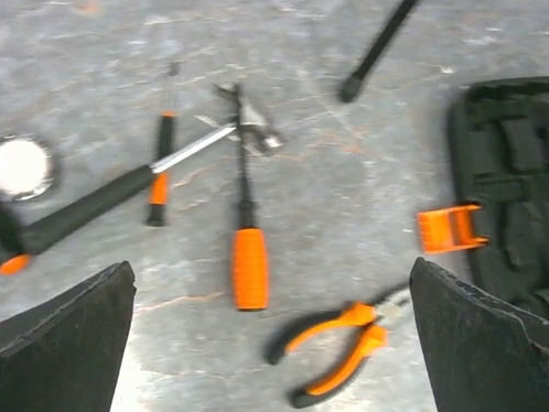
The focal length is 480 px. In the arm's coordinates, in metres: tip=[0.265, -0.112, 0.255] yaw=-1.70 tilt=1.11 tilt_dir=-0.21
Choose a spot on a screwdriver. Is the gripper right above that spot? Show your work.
Screwdriver: pixel (250, 269)
Going straight down, the gripper lands at: (224, 305)
Error right in the picture ≈ 0.018 m
Error up in the picture ≈ 0.027 m
Picture right, in the arm's axes = (cos(yaw), sin(yaw)) = (cos(-1.70), sin(-1.70)) = (-0.129, -0.992)
Picture up, in the arm's axes = (-sin(yaw), cos(yaw)) = (0.992, -0.129)
Move = error right × picture right + error up × picture up = 0.018 × (-0.129, -0.992) + 0.027 × (0.992, -0.129) = (0.024, -0.021) m
Goal = tip + move = (0.265, -0.112) + (0.024, -0.021) = (0.289, -0.133) m
Length of the move = √(0.024² + (-0.021)²) = 0.032 m
Lined up (within 0.02 m)? 0.032 ≥ 0.02, so no
